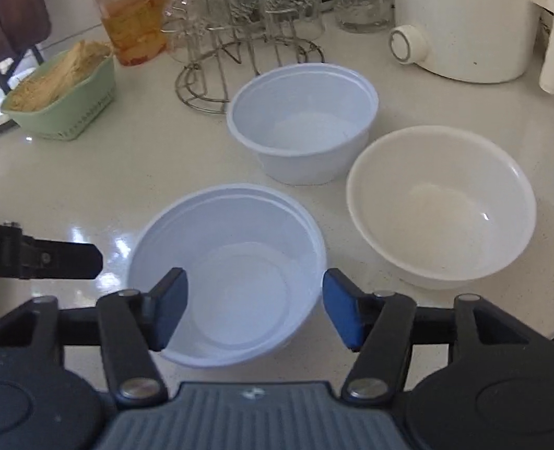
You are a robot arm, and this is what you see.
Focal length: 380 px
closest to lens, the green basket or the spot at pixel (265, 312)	spot at pixel (265, 312)
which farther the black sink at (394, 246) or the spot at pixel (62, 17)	Not in the image
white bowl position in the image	(440, 206)
